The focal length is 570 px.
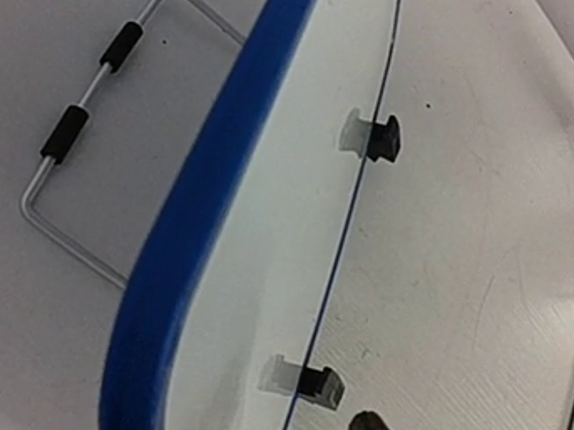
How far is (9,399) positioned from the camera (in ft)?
0.651

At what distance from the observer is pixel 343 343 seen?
31.0 centimetres

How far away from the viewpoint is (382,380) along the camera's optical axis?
32.0cm

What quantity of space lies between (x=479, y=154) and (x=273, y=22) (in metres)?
0.413

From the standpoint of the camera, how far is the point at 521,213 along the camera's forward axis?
0.469m

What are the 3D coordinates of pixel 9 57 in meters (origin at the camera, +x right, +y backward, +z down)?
(-0.126, -0.230, -0.069)

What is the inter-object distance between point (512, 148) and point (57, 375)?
424 mm

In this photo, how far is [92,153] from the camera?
0.247 metres

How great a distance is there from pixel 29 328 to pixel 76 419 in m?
0.042

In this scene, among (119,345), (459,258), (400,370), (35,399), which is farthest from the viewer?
(459,258)

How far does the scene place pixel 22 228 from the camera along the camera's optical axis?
0.717 feet

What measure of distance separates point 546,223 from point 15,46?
0.461 meters

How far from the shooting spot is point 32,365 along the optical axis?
20.8 cm

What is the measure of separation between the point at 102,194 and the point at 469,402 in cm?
27.5

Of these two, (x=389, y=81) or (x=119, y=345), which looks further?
(x=389, y=81)

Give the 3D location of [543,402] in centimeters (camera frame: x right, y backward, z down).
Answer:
(21.1, -42.5, 15.9)

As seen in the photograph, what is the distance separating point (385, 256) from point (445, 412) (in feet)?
0.367

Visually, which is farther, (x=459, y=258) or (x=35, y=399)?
(x=459, y=258)

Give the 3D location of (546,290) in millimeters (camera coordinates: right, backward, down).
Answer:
(228, -466, 70)

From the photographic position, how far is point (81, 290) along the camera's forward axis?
229 mm

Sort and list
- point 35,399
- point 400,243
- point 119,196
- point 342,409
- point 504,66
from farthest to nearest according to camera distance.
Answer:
point 504,66
point 400,243
point 342,409
point 119,196
point 35,399

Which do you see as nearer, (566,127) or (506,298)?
(506,298)

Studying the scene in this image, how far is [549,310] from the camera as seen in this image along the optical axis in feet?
1.519
